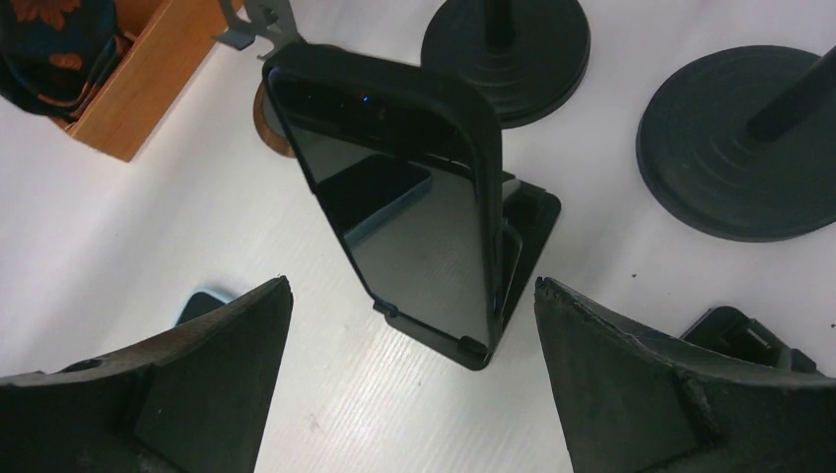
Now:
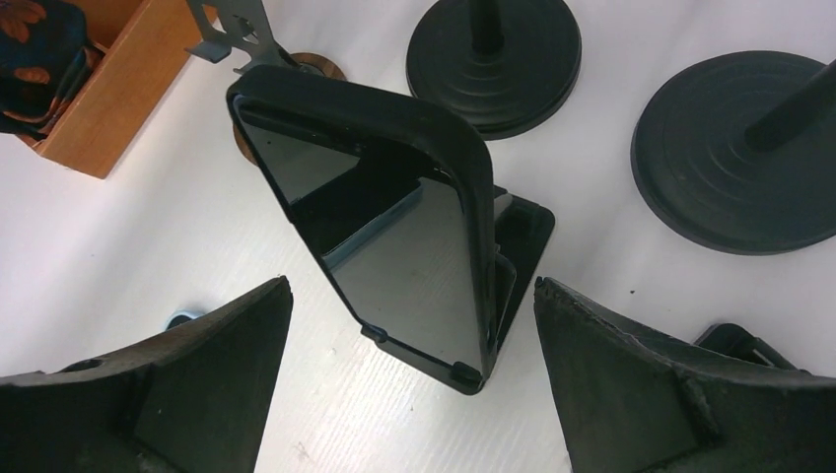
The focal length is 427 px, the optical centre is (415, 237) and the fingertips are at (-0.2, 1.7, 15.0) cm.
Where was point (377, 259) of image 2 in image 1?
[393, 239]
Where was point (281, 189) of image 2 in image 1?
[308, 164]
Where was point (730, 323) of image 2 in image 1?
[727, 306]
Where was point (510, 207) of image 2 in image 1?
[517, 192]
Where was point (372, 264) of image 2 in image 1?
[388, 243]
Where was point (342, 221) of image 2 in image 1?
[363, 201]
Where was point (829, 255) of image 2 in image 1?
[828, 242]
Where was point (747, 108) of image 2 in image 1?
[748, 100]
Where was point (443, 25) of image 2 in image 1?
[457, 18]
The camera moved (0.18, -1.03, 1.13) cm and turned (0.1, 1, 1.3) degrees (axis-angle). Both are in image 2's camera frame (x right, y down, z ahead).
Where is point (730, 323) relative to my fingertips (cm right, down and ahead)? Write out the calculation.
Same point in image 1: (727, 306)
Lens distortion: small
With the camera's turn undone = (727, 306) rotated by (-0.1, -1, -1.3) degrees = (717, 299)
Parallax in y = 299 - 323 = -24 px
Pixels from centre = 299 - 237 = 62 px
Depth = (focal length * move down - pixels from centre * move ahead) / parallax = (427 * (-1.03) - 62 * 1.13) / (-24) = (-439.81 - 70.06) / (-24) = -509.87 / (-24) = 21.2 cm
Right of the camera ≈ 15.8 cm
Down from the camera ≈ 4.3 cm
Offset = (right, down, depth) - fingertips = (15.8, 4.3, 21.2) - (-0.2, 1.7, 15.0) = (16.0, 2.6, 6.2) cm
Between the fingers? no
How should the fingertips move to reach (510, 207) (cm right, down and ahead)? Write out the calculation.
Same point in image 1: (517, 192)
Lens distortion: small
With the camera's turn undone = (517, 192) rotated by (-0.1, -1, -1.3) degrees = (508, 191)
Parallax in y = 191 - 207 = -16 px
Pixels from centre = 191 - 237 = -46 px
Depth = (focal length * move down - pixels from centre * move ahead) / parallax = (427 * (-1.03) - (-46) * 1.13) / (-16) = (-439.81 - (-51.98)) / (-16) = -387.83 / (-16) = 24.2 cm
Right of the camera = (x - centre x) * depth / focal length = (510 - 415) * 24.2 / 427 = 5.4 cm
Down from the camera = (y - centre y) * depth / focal length = (207 - 237) * 24.2 / 427 = -1.7 cm
Offset = (right, down, depth) - fingertips = (5.4, -1.7, 24.2) - (-0.2, 1.7, 15.0) = (5.6, -3.4, 9.2) cm
Between the fingers? no
